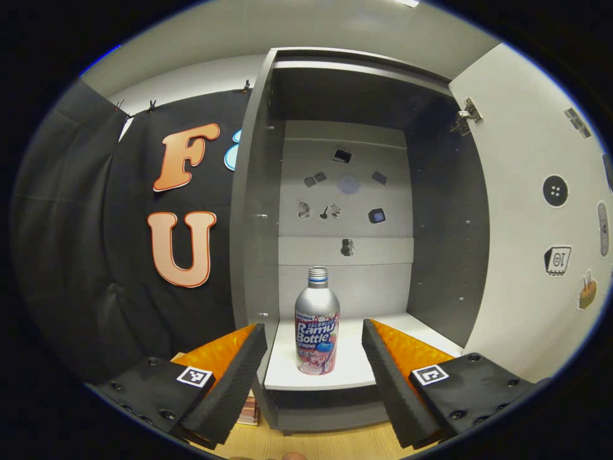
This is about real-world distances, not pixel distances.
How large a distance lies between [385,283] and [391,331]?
1.406 feet

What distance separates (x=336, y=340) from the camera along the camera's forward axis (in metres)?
0.267

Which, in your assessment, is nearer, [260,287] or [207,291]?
[260,287]

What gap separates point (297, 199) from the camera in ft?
1.759

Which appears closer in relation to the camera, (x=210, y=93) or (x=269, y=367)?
(x=269, y=367)

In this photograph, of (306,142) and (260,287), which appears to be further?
(306,142)

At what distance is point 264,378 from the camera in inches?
9.00

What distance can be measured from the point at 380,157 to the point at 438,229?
302mm

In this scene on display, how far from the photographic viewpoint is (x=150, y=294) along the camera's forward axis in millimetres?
662

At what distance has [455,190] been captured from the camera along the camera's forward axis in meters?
0.343

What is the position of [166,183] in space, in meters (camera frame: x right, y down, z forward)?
(-0.596, -0.224, 0.697)

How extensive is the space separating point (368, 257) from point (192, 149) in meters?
0.849

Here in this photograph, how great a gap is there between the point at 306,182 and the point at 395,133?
365 mm

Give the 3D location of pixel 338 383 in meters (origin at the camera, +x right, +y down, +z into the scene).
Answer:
(0.045, 0.260, 0.220)

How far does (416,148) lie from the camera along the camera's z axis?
493mm

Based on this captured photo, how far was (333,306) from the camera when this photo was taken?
0.884ft

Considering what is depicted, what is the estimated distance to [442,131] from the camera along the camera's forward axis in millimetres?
352

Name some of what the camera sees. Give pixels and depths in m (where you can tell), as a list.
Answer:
- white shelf (347, 370): 0.256 m
- door (534, 211)
- bottle (318, 322): 0.255 m
